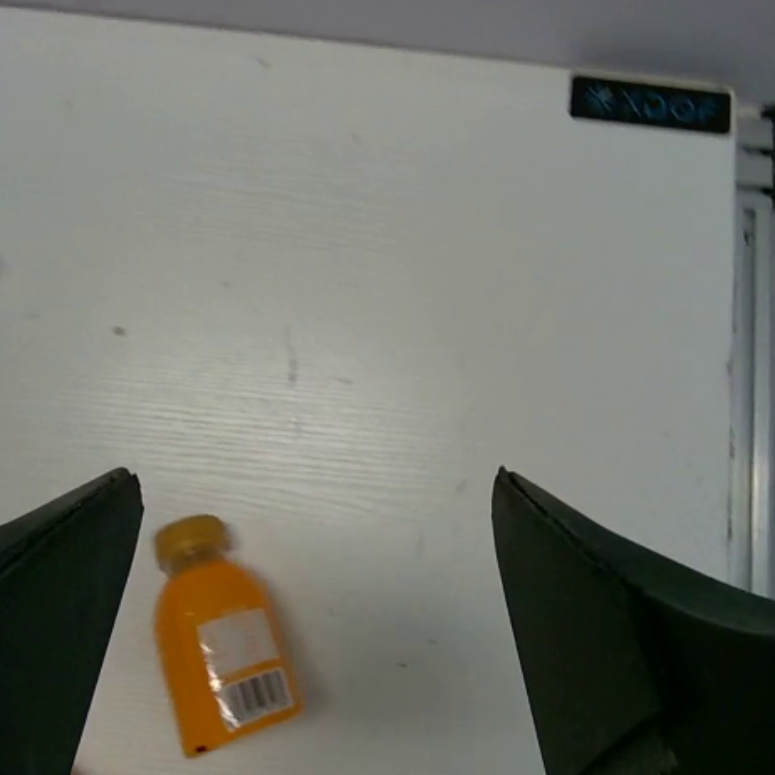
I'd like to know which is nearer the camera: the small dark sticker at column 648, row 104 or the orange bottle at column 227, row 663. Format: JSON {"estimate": "orange bottle"}
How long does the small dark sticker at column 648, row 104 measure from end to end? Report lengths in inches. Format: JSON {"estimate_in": 4.3}
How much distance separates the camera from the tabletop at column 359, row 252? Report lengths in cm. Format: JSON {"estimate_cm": 42.1}
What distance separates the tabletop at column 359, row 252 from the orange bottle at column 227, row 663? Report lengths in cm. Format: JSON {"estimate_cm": 25.6}
